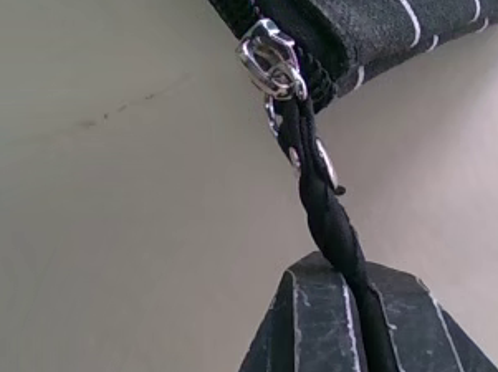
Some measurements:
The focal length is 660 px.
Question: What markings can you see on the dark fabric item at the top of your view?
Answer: white dashed lines

Question: I need the length of the metal slider at x=270, y=63.
Answer: 13 millimetres.

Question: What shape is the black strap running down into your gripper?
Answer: It is long and thin, with a twist along its length.

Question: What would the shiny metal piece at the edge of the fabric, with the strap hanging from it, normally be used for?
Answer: opening and closing a zipper

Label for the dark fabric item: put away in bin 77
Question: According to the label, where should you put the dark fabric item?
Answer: bin 77

